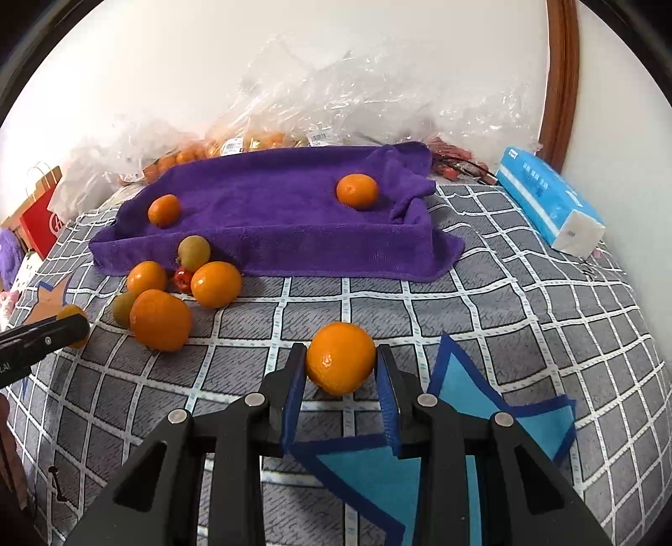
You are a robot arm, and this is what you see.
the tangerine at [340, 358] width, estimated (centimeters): 2.9
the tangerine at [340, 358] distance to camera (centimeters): 10.1
